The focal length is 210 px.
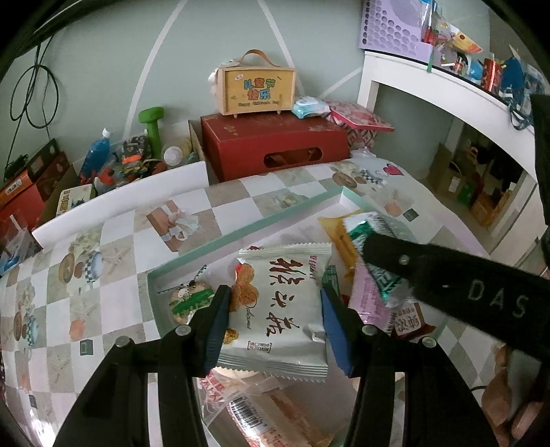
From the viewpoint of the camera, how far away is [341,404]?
0.446 ft

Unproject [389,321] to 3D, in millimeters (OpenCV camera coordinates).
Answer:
(98, 72, 150)

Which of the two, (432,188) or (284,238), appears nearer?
(284,238)

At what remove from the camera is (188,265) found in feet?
0.715

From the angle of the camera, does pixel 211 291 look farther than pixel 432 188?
No

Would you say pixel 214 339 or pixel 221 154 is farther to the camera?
pixel 221 154

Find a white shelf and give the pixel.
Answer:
[447,89]

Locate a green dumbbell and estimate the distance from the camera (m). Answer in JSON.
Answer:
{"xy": [151, 127], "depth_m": 0.436}

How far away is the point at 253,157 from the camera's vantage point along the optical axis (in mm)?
412

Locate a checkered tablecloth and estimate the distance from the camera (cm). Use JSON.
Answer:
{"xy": [103, 275], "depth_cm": 20.8}

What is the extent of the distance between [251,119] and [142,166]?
0.983 ft

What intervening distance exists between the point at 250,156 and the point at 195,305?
32.3 centimetres

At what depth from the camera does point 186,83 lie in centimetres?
43.0

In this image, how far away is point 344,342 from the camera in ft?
0.237

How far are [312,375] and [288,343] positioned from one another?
2.2 cm

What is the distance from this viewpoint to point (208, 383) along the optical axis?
0.126m

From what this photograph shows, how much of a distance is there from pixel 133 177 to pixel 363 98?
0.763 meters

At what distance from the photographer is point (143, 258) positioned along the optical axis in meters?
0.233

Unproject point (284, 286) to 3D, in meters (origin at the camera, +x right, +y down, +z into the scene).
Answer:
(0.006, 0.028, 0.119)

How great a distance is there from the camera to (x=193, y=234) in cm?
26.3

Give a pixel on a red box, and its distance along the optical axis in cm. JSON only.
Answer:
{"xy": [275, 151], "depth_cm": 42.8}

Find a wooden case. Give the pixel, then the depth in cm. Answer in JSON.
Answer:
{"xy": [258, 89], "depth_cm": 45.1}
